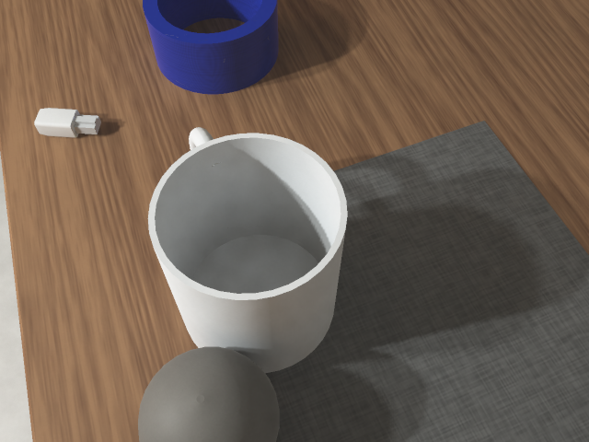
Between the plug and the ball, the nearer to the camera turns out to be the ball.
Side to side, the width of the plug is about 19 mm.
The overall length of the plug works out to 44 mm.
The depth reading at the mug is 365 mm.
